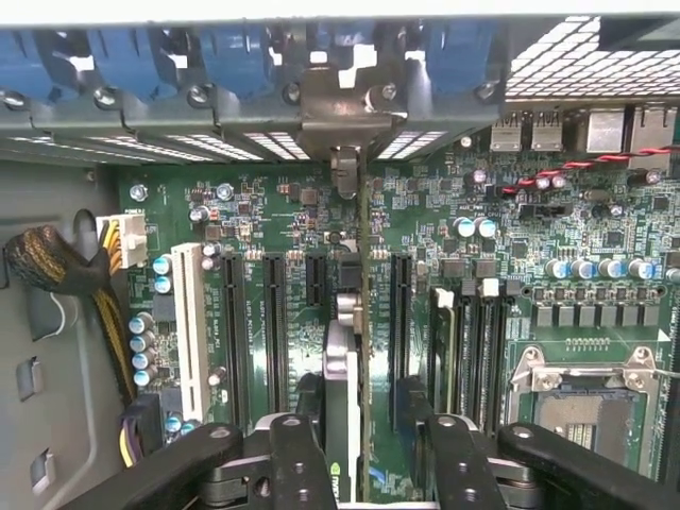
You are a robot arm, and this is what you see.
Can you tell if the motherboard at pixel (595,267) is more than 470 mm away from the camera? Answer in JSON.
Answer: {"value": false}
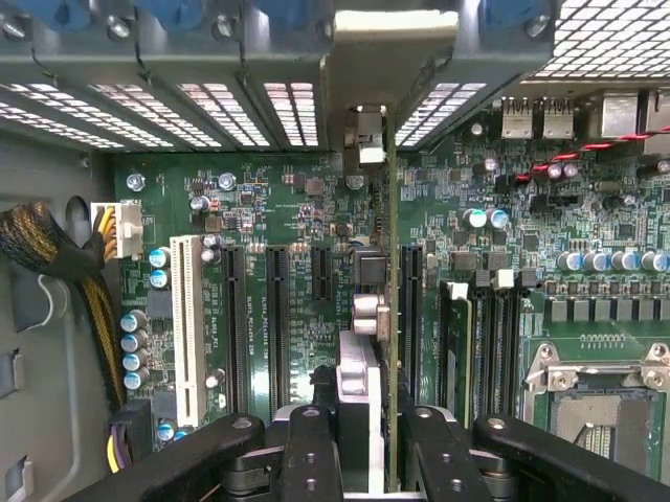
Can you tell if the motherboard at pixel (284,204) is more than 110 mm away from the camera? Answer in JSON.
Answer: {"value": true}
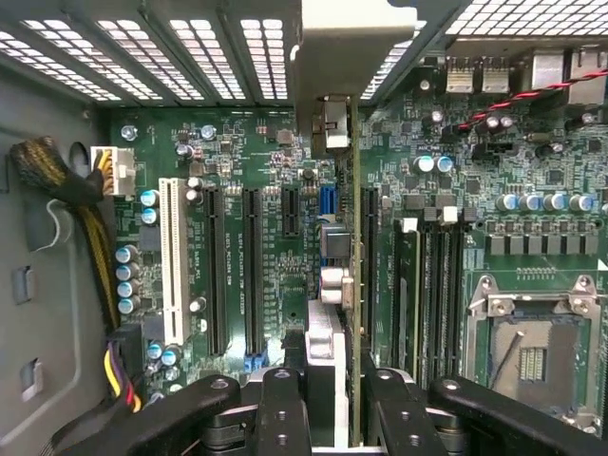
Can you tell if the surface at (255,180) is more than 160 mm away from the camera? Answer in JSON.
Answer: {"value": true}
